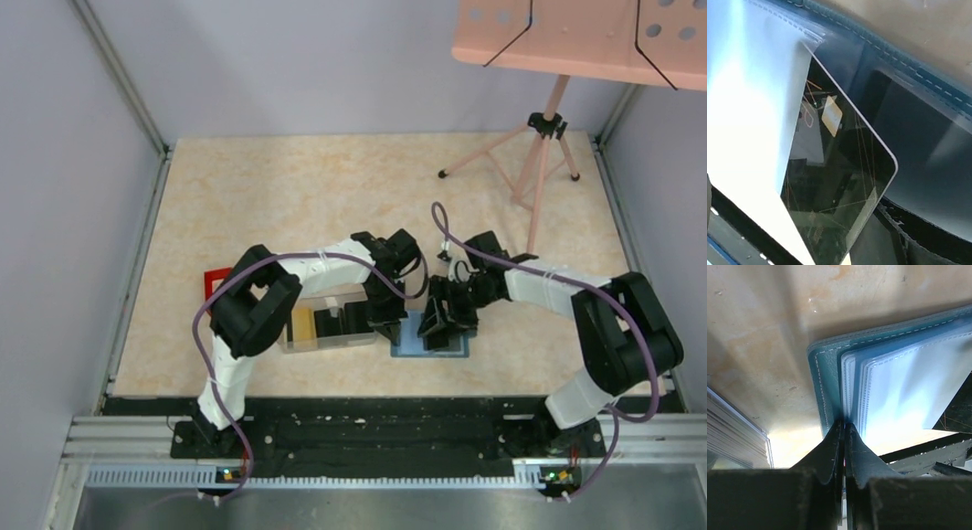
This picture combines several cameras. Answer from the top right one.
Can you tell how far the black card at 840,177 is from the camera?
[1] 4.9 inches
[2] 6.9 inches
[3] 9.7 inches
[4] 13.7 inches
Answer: [1]
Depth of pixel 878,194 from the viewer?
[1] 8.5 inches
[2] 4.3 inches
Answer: [2]
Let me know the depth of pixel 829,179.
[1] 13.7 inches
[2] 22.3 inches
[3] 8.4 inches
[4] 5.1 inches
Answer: [4]
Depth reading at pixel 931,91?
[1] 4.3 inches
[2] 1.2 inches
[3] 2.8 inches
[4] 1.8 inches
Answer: [1]
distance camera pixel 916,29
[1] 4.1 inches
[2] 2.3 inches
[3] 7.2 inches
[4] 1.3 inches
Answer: [1]
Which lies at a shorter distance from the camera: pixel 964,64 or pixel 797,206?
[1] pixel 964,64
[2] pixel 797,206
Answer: [1]
